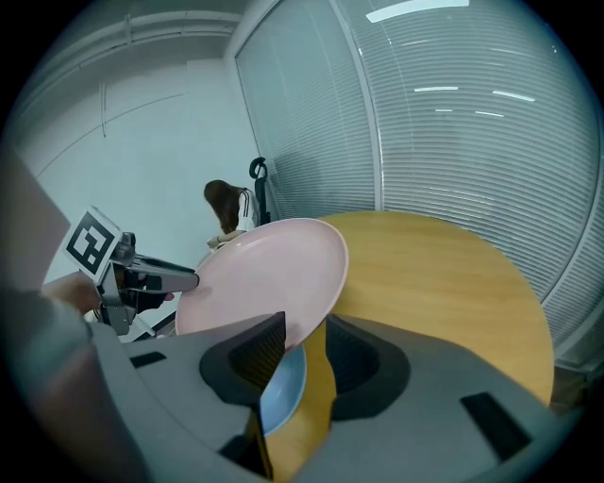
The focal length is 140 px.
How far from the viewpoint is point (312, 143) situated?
86.9 centimetres

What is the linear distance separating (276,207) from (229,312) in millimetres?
1528

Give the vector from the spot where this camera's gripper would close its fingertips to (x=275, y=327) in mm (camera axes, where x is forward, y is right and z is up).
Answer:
(-18, -12, -6)

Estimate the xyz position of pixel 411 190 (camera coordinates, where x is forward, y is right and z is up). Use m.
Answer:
(0.589, 0.548, 0.261)

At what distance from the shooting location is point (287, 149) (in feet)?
3.460

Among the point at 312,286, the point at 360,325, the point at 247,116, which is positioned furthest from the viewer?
the point at 247,116

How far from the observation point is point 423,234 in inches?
17.08

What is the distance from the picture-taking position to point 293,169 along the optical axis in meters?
1.124

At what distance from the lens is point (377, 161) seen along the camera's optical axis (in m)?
0.638

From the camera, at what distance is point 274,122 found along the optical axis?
99.3 centimetres

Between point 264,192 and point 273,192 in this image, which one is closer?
point 264,192

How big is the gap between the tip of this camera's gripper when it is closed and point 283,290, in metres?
0.063

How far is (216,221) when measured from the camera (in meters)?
1.368

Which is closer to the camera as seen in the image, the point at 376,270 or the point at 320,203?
the point at 376,270

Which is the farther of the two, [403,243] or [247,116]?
[247,116]

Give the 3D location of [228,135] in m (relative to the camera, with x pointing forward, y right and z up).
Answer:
(1.133, -0.733, 1.065)

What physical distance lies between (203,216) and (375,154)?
156.0 centimetres

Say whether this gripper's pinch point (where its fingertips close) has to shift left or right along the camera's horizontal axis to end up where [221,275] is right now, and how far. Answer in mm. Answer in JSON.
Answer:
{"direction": "left", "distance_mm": 125}

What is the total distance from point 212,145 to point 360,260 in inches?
63.38

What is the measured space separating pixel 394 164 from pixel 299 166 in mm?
710

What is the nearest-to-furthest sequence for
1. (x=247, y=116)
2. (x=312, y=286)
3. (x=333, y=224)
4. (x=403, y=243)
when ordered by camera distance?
1. (x=312, y=286)
2. (x=403, y=243)
3. (x=333, y=224)
4. (x=247, y=116)

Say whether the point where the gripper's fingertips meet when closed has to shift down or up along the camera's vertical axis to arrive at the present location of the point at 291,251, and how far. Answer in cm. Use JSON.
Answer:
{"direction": "up", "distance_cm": 4.0}

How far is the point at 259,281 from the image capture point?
191mm

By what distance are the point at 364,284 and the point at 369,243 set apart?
7.30 inches

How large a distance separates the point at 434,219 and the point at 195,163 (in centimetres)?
185.0

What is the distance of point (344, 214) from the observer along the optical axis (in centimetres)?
73.8

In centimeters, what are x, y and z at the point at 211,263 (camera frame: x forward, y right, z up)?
(21.9, -15.5, -3.7)
